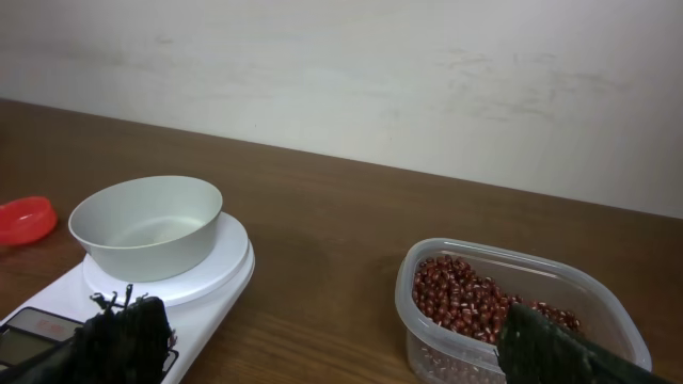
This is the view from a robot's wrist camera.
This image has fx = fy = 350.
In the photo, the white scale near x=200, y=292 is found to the left of the gripper.
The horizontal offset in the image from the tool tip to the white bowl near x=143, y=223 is twenty centimetres left.
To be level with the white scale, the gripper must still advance fifteen centimetres.
